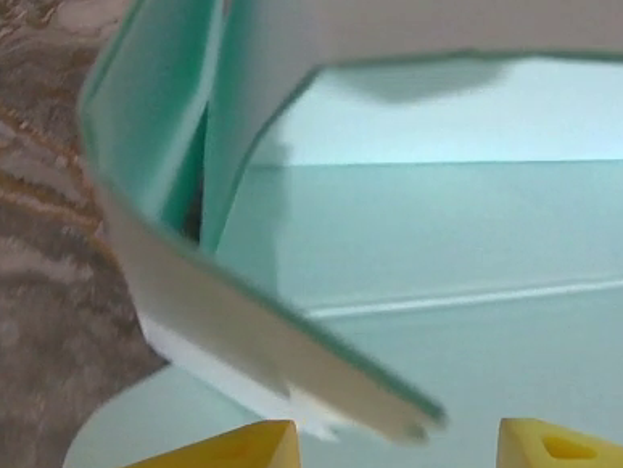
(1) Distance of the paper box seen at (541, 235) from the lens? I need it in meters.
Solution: ~0.181m
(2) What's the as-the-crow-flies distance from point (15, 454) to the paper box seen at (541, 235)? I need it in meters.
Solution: ~0.143m
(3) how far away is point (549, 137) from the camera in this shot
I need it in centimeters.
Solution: ~16.9cm
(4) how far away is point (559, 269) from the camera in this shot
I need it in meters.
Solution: ~0.178m
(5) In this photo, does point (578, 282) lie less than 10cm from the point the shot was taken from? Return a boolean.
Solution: false
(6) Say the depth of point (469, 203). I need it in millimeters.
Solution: ~180mm
